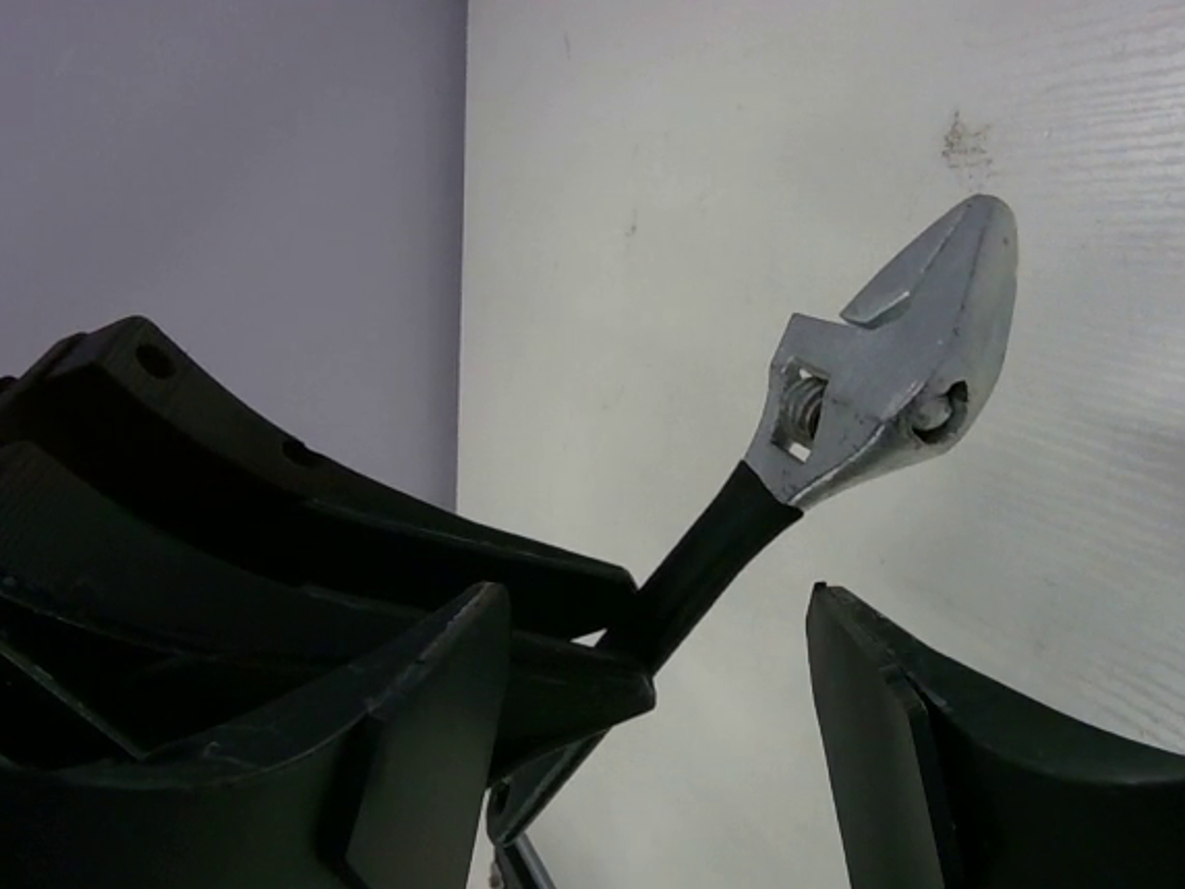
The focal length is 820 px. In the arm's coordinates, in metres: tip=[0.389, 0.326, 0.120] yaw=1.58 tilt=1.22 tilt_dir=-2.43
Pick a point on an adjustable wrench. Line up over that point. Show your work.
Adjustable wrench: pixel (877, 392)
Going straight down, the gripper lands at: (1051, 557)
Offset right in the image: about 0.035 m (as if seen from straight overhead; perspective puts the point's pixel left of the landing spot)
Offset up in the image: about 0.037 m
Image right, in the arm's axes = (cos(yaw), sin(yaw)) = (cos(1.58), sin(1.58)) = (-0.009, 1.000)
Image up, in the arm's axes = (-sin(yaw), cos(yaw)) = (-1.000, -0.009)
Move = offset right * image right + offset up * image up = 0.035 * (-0.009, 1.000) + 0.037 * (-1.000, -0.009) = (-0.037, 0.035) m
New position = tip + move = (0.389, 0.326) + (-0.037, 0.035) = (0.352, 0.361) m
Distance to move = sqrt((-0.037)^2 + 0.035^2) = 0.051 m
Lined up already (within 0.02 m)? 0.051 >= 0.02, so no
